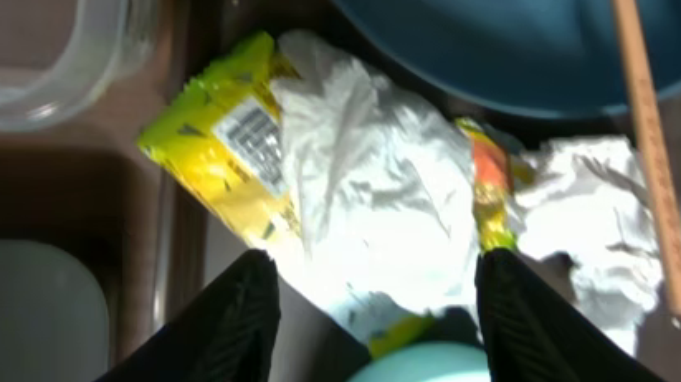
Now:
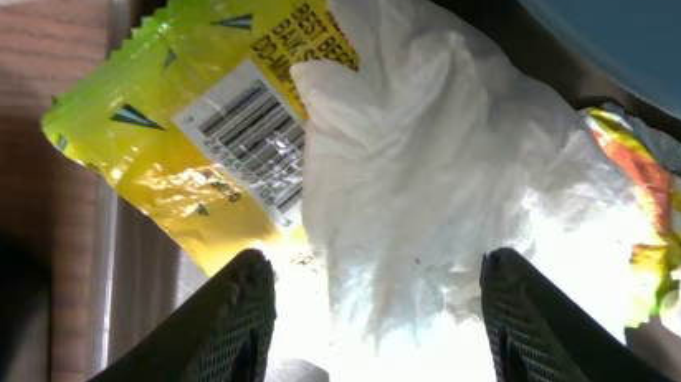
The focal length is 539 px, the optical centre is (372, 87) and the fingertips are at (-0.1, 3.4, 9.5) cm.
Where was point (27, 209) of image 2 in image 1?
[106, 217]
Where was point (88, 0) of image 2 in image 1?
[148, 79]
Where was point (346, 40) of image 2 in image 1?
[297, 69]
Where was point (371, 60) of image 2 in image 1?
[311, 74]
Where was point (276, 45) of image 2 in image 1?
[266, 87]
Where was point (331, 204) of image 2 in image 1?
[297, 155]
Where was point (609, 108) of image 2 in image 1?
[467, 118]
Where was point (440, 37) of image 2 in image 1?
[348, 61]
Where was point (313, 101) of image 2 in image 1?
[284, 97]
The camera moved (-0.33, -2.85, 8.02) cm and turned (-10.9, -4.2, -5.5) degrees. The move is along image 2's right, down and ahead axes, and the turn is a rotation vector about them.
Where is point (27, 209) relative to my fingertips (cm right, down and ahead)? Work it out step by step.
Match in image 1: (106, 217)
Lens distortion: small
With the camera's turn undone = (106, 217) rotated by (10.9, 4.2, 5.5) degrees = (153, 87)
Shift in x = 153 - 27 = 126 px
Pixels from centre = 153 - 372 = -219 px
Depth = (focal length × move right - pixels from centre × move ahead) / shift = (539 × (-0.33) - (-219) × 8.02) / 126 = (-177.87 - (-1756.38)) / 126 = 1578.51 / 126 = 12.5 cm
Right of the camera = (x - centre x) × depth / focal length = (27 - 372) × 12.5 / 539 = -8.0 cm
Down from the camera = (y - centre y) × depth / focal length = (209 - 87) × 12.5 / 539 = 2.8 cm
Offset = (right, down, depth) - fingertips = (-8.0, 2.8, 12.5) - (-0.1, 3.4, 9.5) = (-7.9, -0.6, 3.0) cm
Between the fingers? no
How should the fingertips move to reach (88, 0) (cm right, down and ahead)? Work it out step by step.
Match in image 1: (148, 79)
Lens distortion: small
With the camera's turn undone = (148, 79) rotated by (10.9, 4.2, 5.5) degrees = (195, -43)
Shift in x = 195 - 88 = 107 px
Pixels from centre = 195 - 372 = -177 px
Depth = (focal length × move right - pixels from centre × move ahead) / shift = (539 × (-0.33) - (-177) × 8.02) / 107 = (-177.87 - (-1419.54)) / 107 = 1241.67 / 107 = 11.6 cm
Right of the camera = (x - centre x) × depth / focal length = (88 - 372) × 11.6 / 539 = -6.1 cm
Down from the camera = (y - centre y) × depth / focal length = (0 - 87) × 11.6 / 539 = -1.9 cm
Offset = (right, down, depth) - fingertips = (-6.1, -1.9, 11.6) - (-0.1, 3.4, 9.5) = (-6.0, -5.3, 2.1) cm
Between the fingers? no
